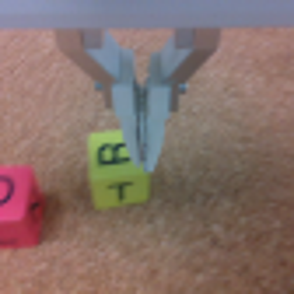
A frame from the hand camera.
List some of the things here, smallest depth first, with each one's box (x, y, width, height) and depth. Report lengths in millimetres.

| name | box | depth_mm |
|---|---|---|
| pink letter cube | [0, 168, 46, 80] | 199 |
| yellow-green letter cube | [88, 130, 62, 80] | 213 |

